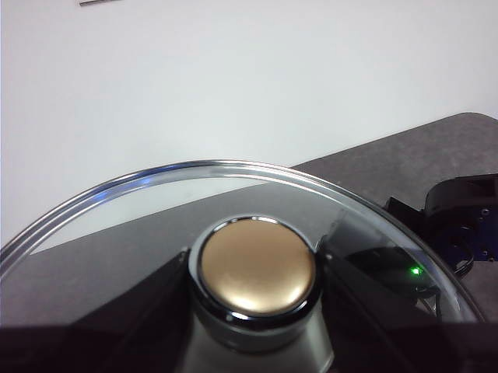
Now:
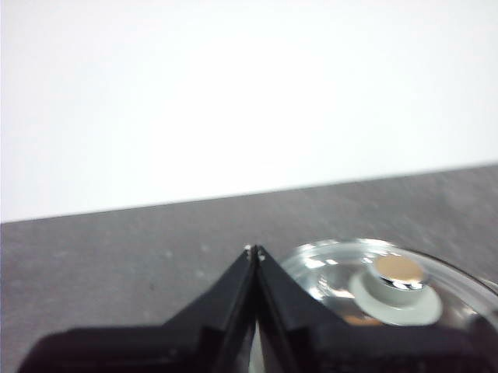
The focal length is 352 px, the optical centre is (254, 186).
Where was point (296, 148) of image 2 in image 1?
[263, 140]
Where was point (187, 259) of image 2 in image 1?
hidden
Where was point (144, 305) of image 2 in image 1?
hidden
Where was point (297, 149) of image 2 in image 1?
[265, 141]
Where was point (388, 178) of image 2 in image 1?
[350, 150]
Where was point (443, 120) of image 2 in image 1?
[394, 87]
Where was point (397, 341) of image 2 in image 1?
on the gripper
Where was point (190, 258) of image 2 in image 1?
hidden
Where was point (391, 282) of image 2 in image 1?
hidden
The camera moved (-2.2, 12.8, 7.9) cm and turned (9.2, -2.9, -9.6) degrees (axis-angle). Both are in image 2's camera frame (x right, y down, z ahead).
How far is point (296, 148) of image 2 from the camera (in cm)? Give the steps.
Match in image 1: (263, 140)
Lens distortion: small
With the camera's turn undone = (263, 140) rotated by (-9.2, 2.9, 9.6) degrees = (283, 200)
Shift in y = 200 - 148 = 52 px
Pixels from centre = 200 - 186 = 14 px
Depth = (focal length * move down - pixels from centre * move ahead) / shift = (352 * 12.8 - 14 * 7.9) / 52 = (4505.6 - 110.6) / 52 = 4395 / 52 = 84.5 cm
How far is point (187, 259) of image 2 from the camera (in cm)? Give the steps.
Match in image 1: hidden, so can't triangulate
Depth ~ 61.0 cm
